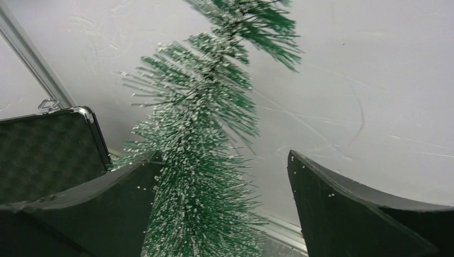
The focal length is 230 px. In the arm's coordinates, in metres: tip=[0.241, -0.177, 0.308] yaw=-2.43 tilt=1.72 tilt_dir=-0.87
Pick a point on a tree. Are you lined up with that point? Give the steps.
Tree: pixel (194, 81)
Going straight down, the gripper lands at: (226, 166)
Offset right in the image ≈ -0.013 m
Offset up in the image ≈ 0.027 m
Image right, in the arm's axes = (cos(yaw), sin(yaw)) = (cos(-2.43), sin(-2.43)) = (-0.757, -0.653)
Image up, in the arm's axes = (-sin(yaw), cos(yaw)) = (0.653, -0.757)
Move = offset right × image right + offset up × image up = -0.013 × (-0.757, -0.653) + 0.027 × (0.653, -0.757) = (0.027, -0.012) m
New position = tip + move = (0.241, -0.177) + (0.027, -0.012) = (0.268, -0.189) m
Distance to move = √(0.027² + (-0.012)²) = 0.030 m
Lined up (within 0.02 m)? 0.030 ≥ 0.02, so no
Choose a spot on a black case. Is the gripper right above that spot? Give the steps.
Black case: pixel (54, 152)
Going straight down, the gripper lands at: (226, 166)
Offset right in the image ≈ -0.296 m
Offset up in the image ≈ 0.148 m
Image right, in the arm's axes = (cos(yaw), sin(yaw)) = (cos(-2.43), sin(-2.43)) = (-0.757, -0.653)
Image up, in the arm's axes = (-sin(yaw), cos(yaw)) = (0.653, -0.757)
Move = offset right × image right + offset up × image up = -0.296 × (-0.757, -0.653) + 0.148 × (0.653, -0.757) = (0.321, 0.081) m
New position = tip + move = (0.241, -0.177) + (0.321, 0.081) = (0.562, -0.096) m
Distance to move = √(0.321² + 0.081²) = 0.331 m
Lined up (within 0.02 m)? 0.331 ≥ 0.02, so no
